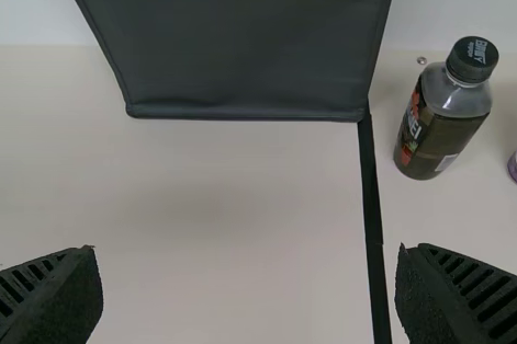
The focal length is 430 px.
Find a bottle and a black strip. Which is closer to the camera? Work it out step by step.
Bottle: pixel (450, 103), depth ≈ 39.8 cm
Black strip: pixel (368, 159), depth ≈ 52.3 cm
Depths: 39.8 < 52.3
Closer: bottle
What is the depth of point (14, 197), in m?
0.490
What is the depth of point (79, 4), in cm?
40.4
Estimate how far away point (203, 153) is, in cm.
52.2
